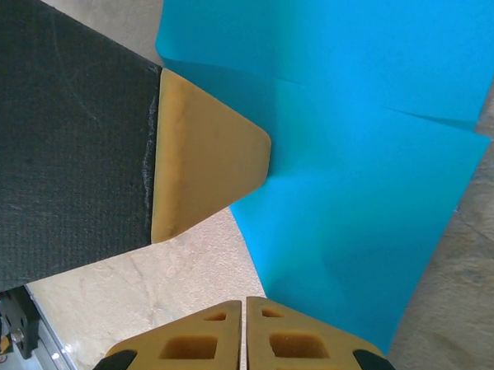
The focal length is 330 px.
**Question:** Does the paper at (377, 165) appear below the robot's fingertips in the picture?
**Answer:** no

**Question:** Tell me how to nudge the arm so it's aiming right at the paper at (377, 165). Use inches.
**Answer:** right: 1.2 inches, then up: 1.8 inches

